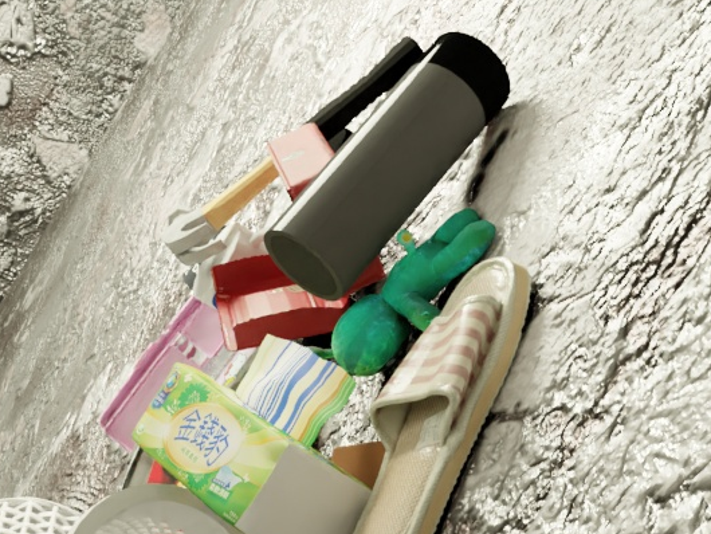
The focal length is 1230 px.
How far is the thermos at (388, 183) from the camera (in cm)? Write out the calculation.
Edge pixels: (489, 49), (291, 281)
Physical size across the view ≈ 25.7 cm
Apparent size = √((489 - 291)² + (281 - 49)²) = 305 px
Depth = focal length · physical size / apparent size = 1230 · 25.7 / 305 = 103.6 cm
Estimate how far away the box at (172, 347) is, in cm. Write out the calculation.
Edge pixels: (218, 311), (110, 438)
Physical size across the view ≈ 18.8 cm
Apparent size = √((218 - 110)² + (438 - 311)²) = 167 px
Depth = focal length · physical size / apparent size = 1230 · 18.8 / 167 = 138.5 cm
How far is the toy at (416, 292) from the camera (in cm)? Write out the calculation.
Edge pixels: (473, 209), (344, 370)
Physical size across the view ≈ 16.8 cm
Apparent size = √((473 - 344)² + (370 - 209)²) = 206 px
Depth = focal length · physical size / apparent size = 1230 · 16.8 / 206 = 100.3 cm
